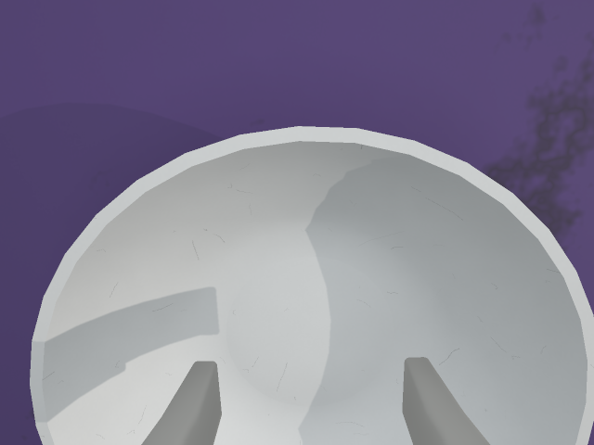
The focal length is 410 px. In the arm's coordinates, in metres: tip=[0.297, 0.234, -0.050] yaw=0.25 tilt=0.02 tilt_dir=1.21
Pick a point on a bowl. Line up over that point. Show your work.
Bowl: at (314, 298)
Spot straight below the gripper: (308, 318)
Error right in the image ≈ 0.003 m
Error up in the image ≈ 0.008 m
Image right, in the arm's axes = (cos(yaw), sin(yaw)) = (cos(0.25), sin(0.25)) = (0.969, 0.247)
Image up, in the arm's axes = (-sin(yaw), cos(yaw)) = (-0.247, 0.969)
Move = error right × image right + error up × image up = 0.003 × (0.969, 0.247) + 0.008 × (-0.247, 0.969) = (0.001, 0.008) m
New position = tip + move = (0.297, 0.234) + (0.001, 0.008) = (0.298, 0.242) m
Distance to move = √(0.001² + 0.008²) = 0.008 m
Lined up before the move (within 0.02 m)? 0.008 < 0.02, so yes
